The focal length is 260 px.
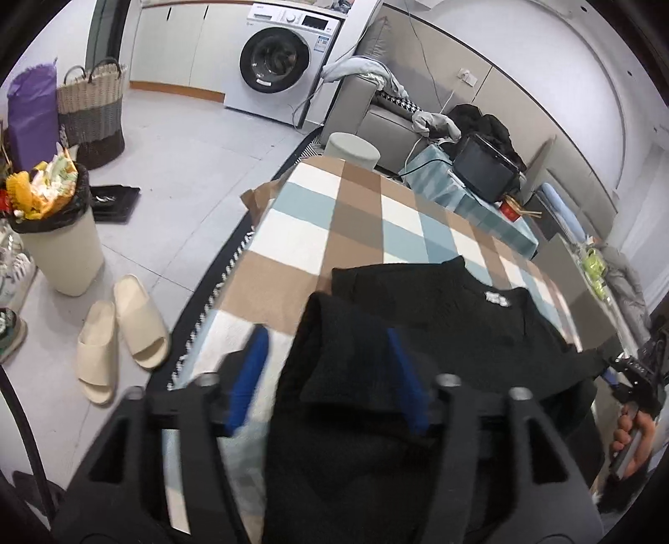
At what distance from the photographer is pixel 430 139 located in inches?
56.41

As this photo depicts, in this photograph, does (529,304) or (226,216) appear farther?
(226,216)

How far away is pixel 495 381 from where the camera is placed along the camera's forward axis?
19.8 centimetres

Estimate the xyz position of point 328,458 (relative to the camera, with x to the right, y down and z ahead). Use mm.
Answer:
(1, 113, 121)

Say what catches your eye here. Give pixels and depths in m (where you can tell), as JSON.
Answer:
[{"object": "full bin", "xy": [53, 234]}, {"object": "washing machine", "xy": [280, 57], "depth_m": 1.423}, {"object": "sofa", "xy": [376, 112], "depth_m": 1.430}, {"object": "checked cloth", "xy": [343, 218], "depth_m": 0.323}, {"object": "black garment", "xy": [451, 317], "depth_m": 0.245}]

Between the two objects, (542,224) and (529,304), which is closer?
(529,304)

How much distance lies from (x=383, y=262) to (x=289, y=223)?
0.117 metres

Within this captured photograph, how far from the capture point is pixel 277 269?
238mm

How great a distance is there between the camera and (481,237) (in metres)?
0.458

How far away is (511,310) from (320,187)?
0.321 m

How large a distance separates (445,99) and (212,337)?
274.7 centimetres

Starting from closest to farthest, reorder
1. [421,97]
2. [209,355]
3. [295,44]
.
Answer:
[209,355]
[295,44]
[421,97]

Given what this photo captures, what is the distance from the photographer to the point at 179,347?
23.96 inches

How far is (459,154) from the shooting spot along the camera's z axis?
1.023m

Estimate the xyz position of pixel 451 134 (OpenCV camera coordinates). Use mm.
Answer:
(829, -873, 1400)

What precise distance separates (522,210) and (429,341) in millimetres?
1226

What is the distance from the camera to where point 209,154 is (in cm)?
126.7

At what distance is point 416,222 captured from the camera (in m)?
0.385
